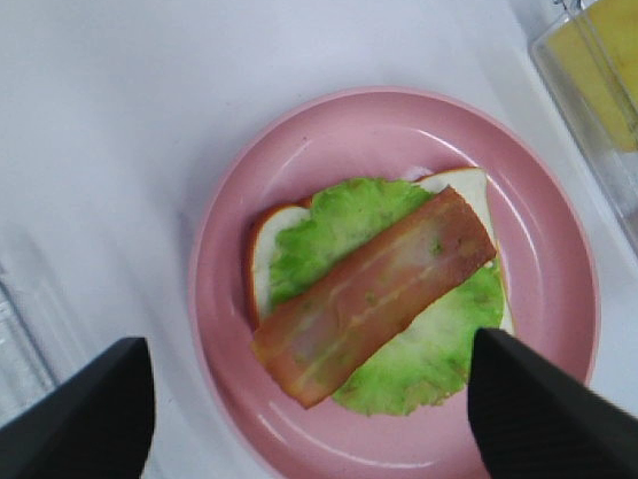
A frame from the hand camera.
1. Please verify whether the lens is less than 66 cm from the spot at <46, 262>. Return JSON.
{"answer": true}
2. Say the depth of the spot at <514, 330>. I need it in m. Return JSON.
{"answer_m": 0.307}
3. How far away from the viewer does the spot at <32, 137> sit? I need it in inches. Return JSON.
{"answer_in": 10.8}
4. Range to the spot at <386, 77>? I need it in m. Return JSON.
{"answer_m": 0.324}
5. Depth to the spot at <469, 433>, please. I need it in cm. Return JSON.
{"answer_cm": 30.0}
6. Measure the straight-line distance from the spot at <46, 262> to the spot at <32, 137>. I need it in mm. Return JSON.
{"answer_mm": 62}
